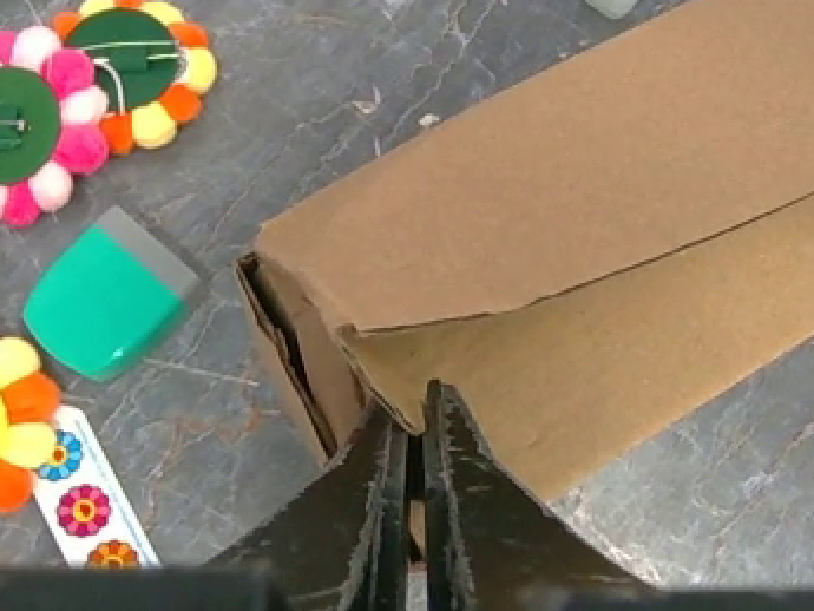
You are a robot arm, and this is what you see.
1. Tell me: left or right, which way does the paper box seen at (595, 248) have to move in this photo to be in line with the gripper?
Left.
2. In the photo, is the small sticker strip further right or further left than the paper box seen at (595, 248)?
Left.
3. Which direction on screen, down or up, brings the paper box seen at (595, 248) to the small sticker strip?
Down.
4. Moving the gripper 20 cm ahead, are its fingertips left short of the small sticker strip?
Nope.
5. which direction in depth does the small sticker strip travel to get to the paper box seen at (595, 248): farther from the camera or closer to it?
Closer.
